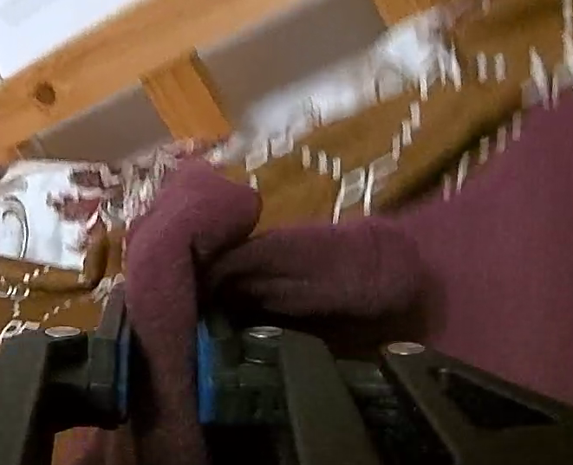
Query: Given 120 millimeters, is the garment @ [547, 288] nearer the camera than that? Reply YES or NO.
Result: NO
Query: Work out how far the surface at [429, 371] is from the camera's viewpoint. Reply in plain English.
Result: The depth of the surface at [429, 371] is 91 millimeters.
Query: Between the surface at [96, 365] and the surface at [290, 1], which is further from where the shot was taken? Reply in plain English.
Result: Of the pair the surface at [290, 1] and the surface at [96, 365], the one farther out is the surface at [290, 1].
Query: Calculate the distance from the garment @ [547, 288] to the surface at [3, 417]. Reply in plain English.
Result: The estimated distance from the surface at [3, 417] to the garment @ [547, 288] is 174 millimeters.
